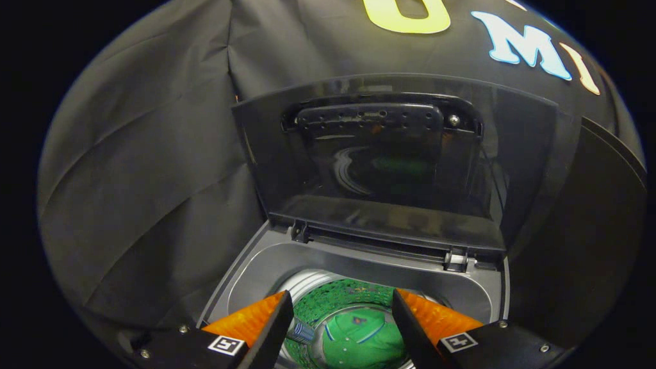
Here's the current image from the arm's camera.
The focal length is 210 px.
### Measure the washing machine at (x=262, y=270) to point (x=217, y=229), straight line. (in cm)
~47.3 cm

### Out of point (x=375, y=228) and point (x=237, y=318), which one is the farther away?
My answer is point (x=375, y=228).

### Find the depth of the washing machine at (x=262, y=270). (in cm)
Roughly 25.0 cm.

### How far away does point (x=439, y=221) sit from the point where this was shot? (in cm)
About 22.0 cm from the camera.

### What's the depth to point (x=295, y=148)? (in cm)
Roughly 24.7 cm.

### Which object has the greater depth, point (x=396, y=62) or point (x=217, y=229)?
It would be point (x=217, y=229).

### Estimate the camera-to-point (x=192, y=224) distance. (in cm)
Its depth is about 55.8 cm.

